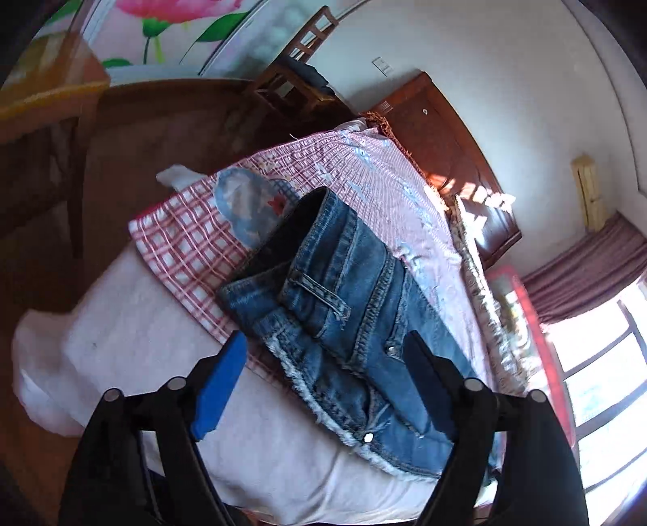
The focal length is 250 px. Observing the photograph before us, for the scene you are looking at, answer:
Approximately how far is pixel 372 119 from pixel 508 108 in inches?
52.66

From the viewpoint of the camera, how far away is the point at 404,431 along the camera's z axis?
0.219 metres

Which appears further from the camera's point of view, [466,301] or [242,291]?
[466,301]

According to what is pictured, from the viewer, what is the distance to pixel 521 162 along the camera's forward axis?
153.0 centimetres

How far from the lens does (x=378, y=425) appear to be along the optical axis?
0.637 ft

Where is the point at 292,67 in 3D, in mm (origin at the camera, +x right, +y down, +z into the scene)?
(-159, -1054, 964)

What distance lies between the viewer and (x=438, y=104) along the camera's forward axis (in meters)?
1.448

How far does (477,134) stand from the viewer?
152.8 centimetres

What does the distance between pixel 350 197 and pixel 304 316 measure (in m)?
0.327

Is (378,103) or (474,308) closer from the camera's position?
(474,308)

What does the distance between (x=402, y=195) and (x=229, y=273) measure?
0.875 meters

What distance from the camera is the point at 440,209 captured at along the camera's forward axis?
141.4 centimetres

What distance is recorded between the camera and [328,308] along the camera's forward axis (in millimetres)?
182

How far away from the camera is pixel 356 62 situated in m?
1.424

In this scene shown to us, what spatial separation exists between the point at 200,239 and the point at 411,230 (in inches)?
25.53

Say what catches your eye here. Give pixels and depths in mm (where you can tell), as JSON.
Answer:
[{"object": "headboard", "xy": [481, 198], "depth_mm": 1791}, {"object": "window", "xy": [607, 364]}]

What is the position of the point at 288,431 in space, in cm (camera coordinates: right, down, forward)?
(-2.6, 11.8, 15.6)

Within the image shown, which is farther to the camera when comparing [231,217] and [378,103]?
[378,103]
